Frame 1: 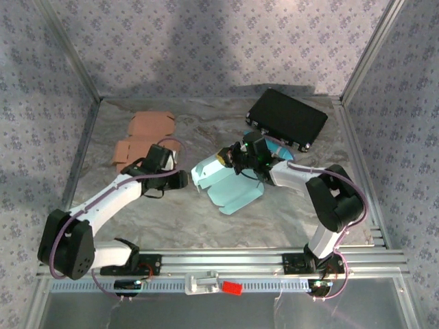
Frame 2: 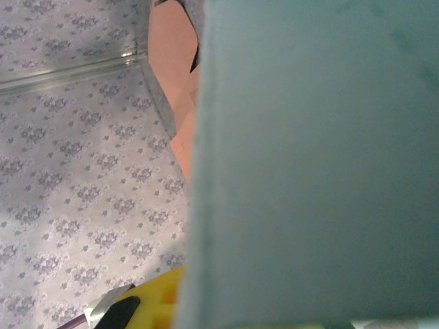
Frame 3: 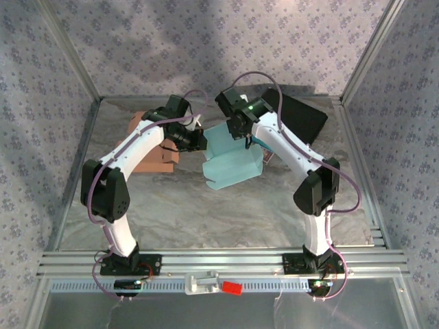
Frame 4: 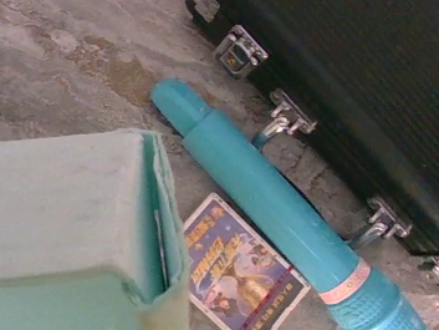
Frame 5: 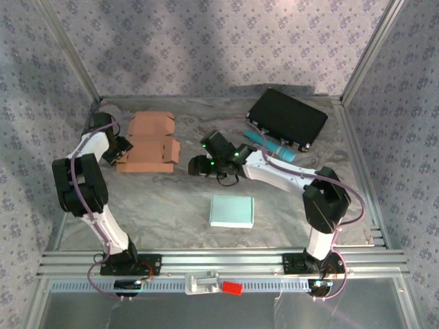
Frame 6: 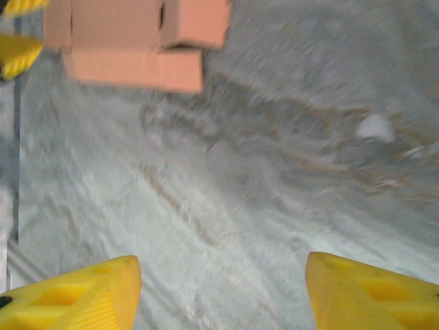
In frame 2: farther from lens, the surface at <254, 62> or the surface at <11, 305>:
the surface at <11, 305>
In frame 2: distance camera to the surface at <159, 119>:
714mm
